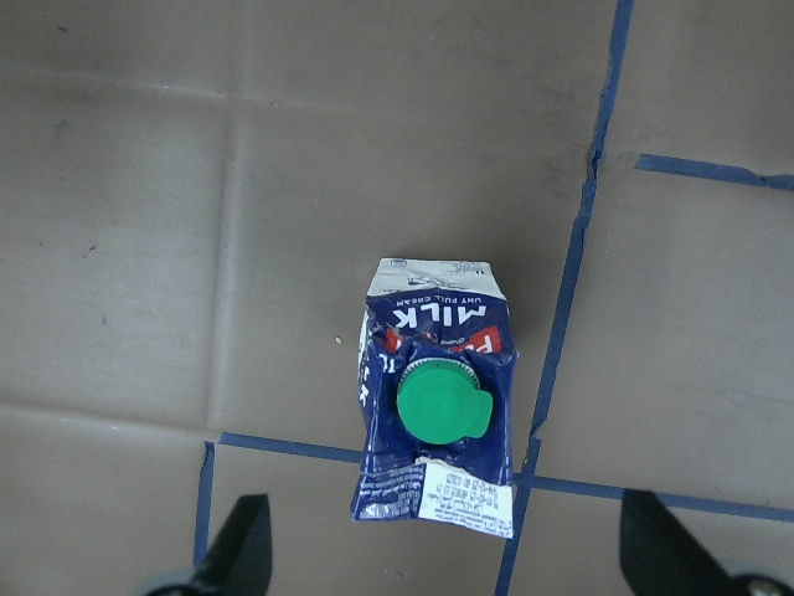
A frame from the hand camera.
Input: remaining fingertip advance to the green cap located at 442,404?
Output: 5.6 centimeters
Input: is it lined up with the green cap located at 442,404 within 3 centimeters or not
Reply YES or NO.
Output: YES
